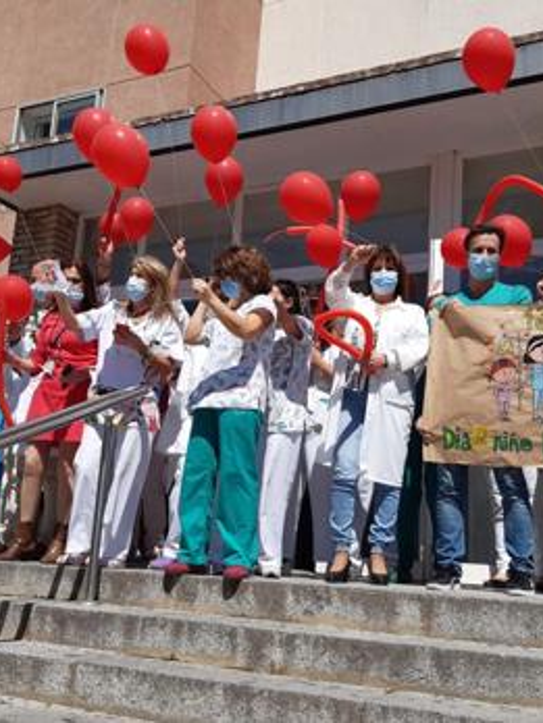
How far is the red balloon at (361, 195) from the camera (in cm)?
580.1
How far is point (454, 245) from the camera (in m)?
5.65
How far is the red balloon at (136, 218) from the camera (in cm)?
636.3
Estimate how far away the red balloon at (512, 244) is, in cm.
557.0
